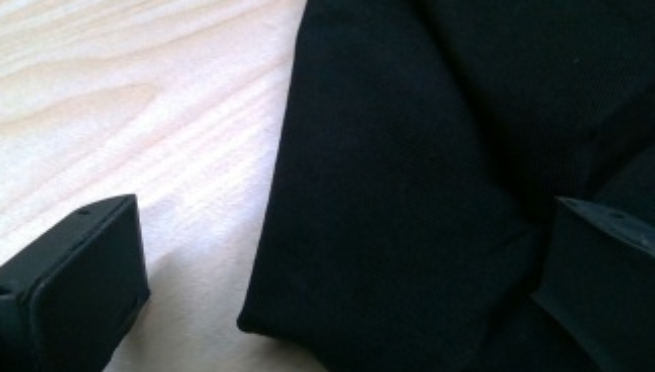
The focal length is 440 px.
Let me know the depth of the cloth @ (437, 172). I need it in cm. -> I'd estimate 10.8 cm.
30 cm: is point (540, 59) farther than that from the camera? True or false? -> False.
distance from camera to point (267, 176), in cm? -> 10.7 cm from the camera.
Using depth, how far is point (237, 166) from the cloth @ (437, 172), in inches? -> About 2.0 in, straight-line.
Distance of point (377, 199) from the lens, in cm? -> The camera is 10.3 cm from point (377, 199).
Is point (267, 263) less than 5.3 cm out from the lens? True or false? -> False.
